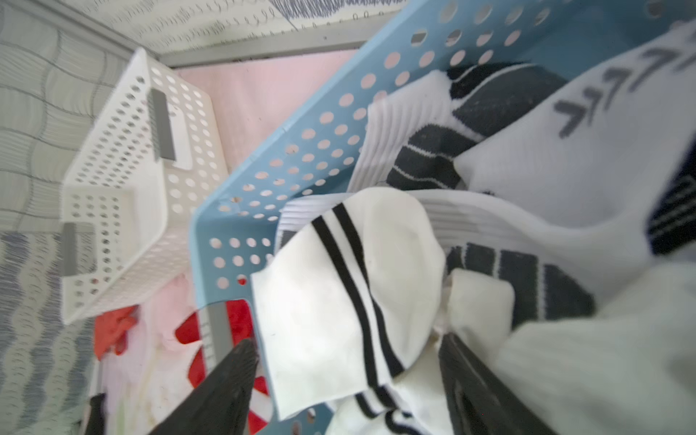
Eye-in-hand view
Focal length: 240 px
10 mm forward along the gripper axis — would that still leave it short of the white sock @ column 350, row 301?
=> yep
